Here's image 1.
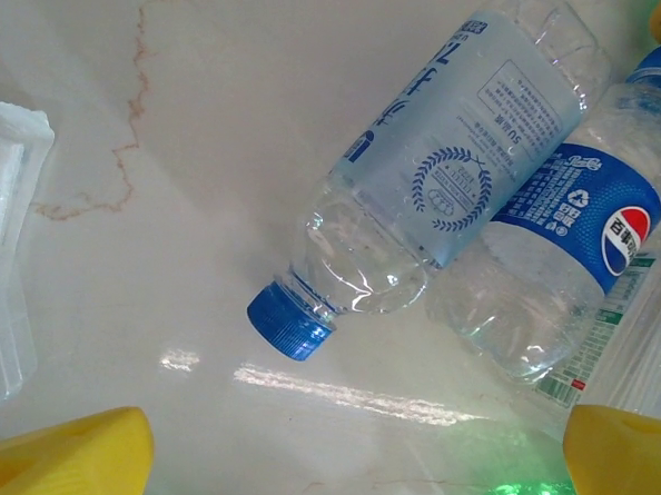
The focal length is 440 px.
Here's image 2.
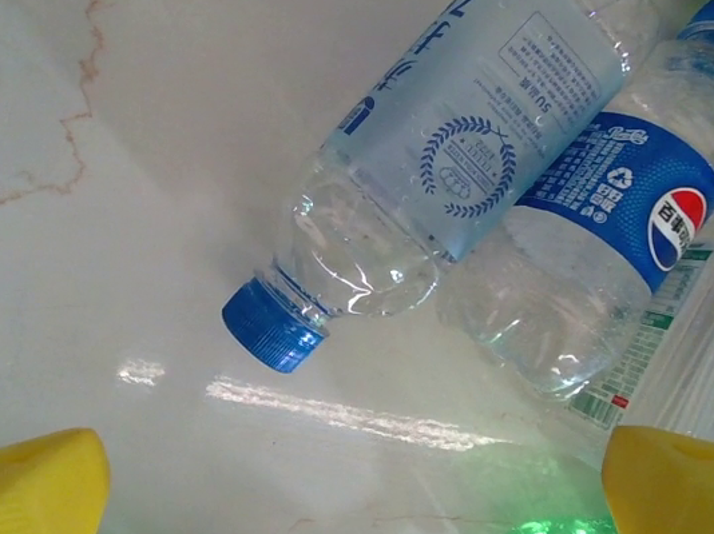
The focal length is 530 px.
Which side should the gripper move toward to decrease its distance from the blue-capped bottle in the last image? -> right
